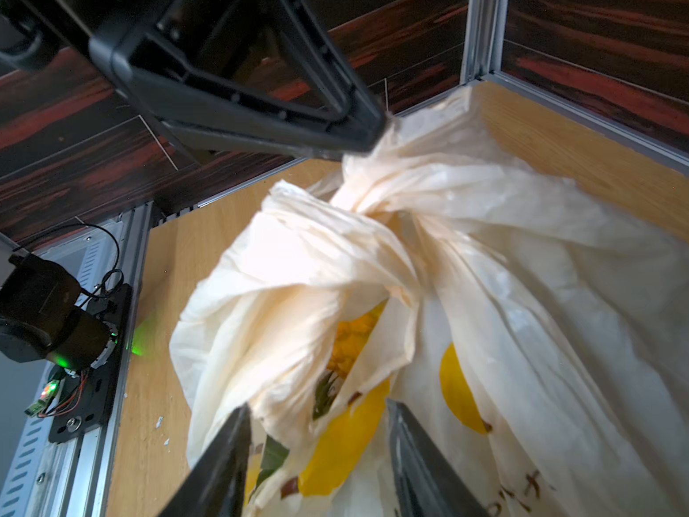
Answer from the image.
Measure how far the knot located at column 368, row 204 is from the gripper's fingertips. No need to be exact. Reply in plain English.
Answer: Straight-line range from the fingertips to the knot located at column 368, row 204: 7 centimeters.
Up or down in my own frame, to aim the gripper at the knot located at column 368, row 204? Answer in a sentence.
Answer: To aim directly at the knot located at column 368, row 204, the end effector must shift, in its own frame, up.
